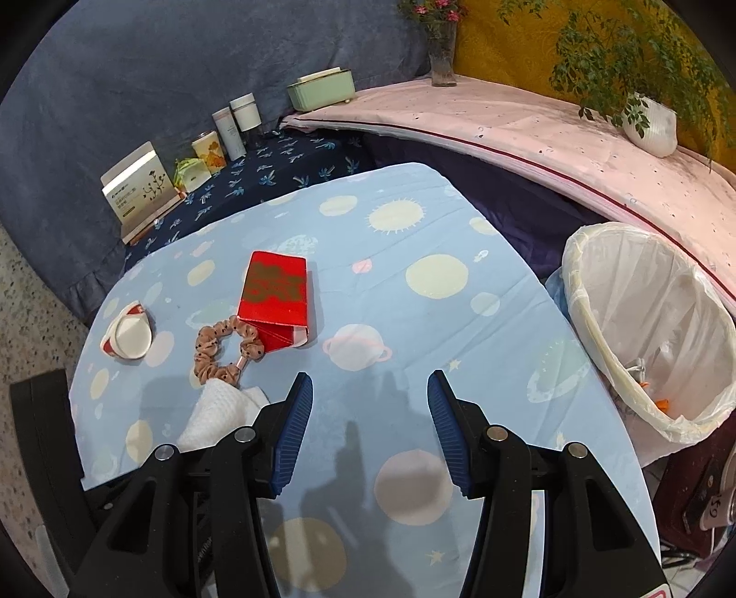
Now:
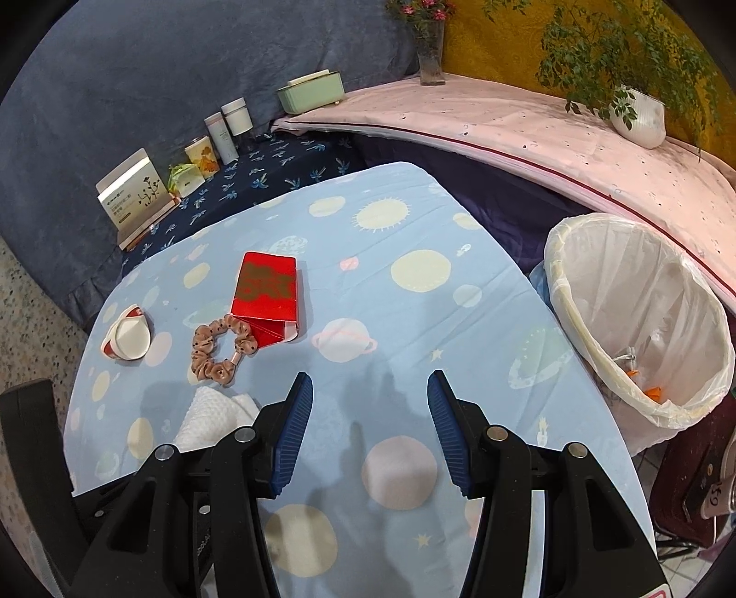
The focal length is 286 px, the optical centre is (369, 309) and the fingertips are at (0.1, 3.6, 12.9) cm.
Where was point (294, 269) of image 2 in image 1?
[304, 270]
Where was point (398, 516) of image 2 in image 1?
[410, 531]
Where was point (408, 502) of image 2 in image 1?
[422, 517]
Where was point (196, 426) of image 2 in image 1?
[198, 427]
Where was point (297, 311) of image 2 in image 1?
[307, 314]
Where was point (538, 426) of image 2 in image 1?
[555, 441]
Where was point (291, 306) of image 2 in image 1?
[301, 309]
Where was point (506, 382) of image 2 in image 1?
[524, 395]
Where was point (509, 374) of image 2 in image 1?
[528, 387]
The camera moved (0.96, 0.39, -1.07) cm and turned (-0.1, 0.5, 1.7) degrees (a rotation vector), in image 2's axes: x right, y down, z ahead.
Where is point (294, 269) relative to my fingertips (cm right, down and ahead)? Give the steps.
Match in image 1: (304, 270)
Lens distortion: small
Corrected for the turn = (304, 270) rotated by (0.1, -0.5, -1.7) degrees = (300, 271)
Shift in x = 300 - 294 = 6 px, too small to triangulate
Depth ≈ 26.6 cm
Right of the camera ≈ -7.2 cm
Down from the camera ≈ -3.8 cm
From the fingertips = (right, down, depth) - fingertips = (-7.2, -3.8, 26.6) - (0.1, 3.6, 12.9) = (-7.3, -7.4, 13.7) cm
Between the fingers? no
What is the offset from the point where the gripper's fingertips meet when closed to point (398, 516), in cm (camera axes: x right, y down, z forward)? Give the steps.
Match in image 1: (410, 531)
Lens distortion: too large to triangulate
Depth ≈ 13.8 cm
Right of the camera ≈ 1.7 cm
Down from the camera ≈ 12.5 cm
From the fingertips = (right, down, depth) - fingertips = (1.7, 12.5, 13.8) - (0.1, 3.6, 12.9) = (1.6, 8.9, 0.9) cm
Between the fingers? no
